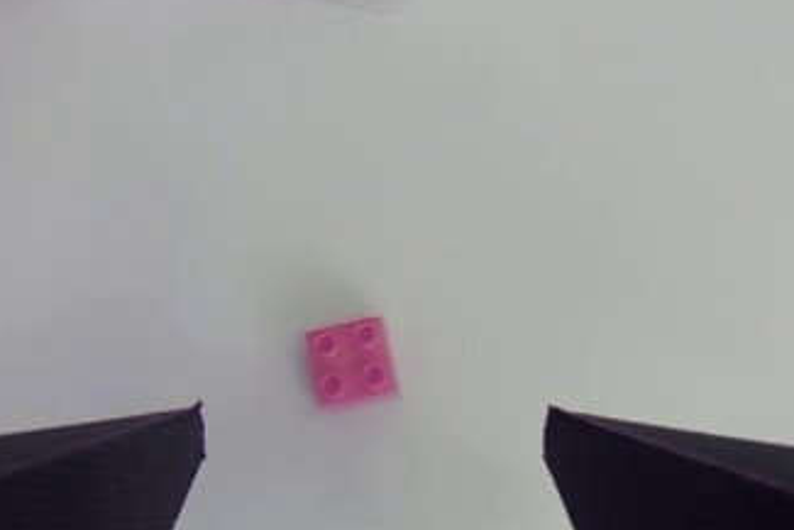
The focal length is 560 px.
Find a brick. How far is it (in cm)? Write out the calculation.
Position in the image: (353, 360)
Opposite edges: (341, 324), (357, 403)
Size in the image = √((357 - 341)² + (403 - 324)²) = 81 px
Physical size ≈ 3.2 cm
Distance = focal length · physical size / size in the image = 560 · 3.2 / 81 = 22.1 cm
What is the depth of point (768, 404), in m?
0.206
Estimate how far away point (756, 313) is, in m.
0.219
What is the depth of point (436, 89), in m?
0.270
